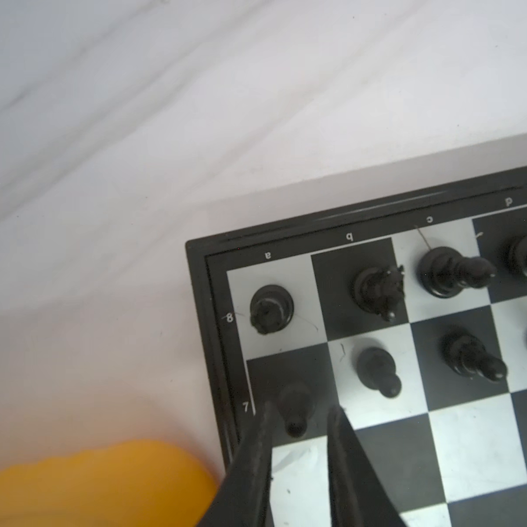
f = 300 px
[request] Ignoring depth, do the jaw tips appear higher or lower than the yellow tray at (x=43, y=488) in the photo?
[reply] higher
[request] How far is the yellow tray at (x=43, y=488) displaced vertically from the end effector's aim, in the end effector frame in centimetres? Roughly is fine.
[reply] down by 6 cm
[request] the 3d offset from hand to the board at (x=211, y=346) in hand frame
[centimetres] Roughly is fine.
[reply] left by 4 cm / up by 0 cm / forward by 3 cm
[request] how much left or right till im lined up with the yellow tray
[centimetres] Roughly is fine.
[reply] left by 12 cm
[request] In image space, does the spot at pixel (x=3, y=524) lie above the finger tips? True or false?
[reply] false
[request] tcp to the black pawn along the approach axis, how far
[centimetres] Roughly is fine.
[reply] 2 cm
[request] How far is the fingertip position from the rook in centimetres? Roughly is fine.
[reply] 4 cm
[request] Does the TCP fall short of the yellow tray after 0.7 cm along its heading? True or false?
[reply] true
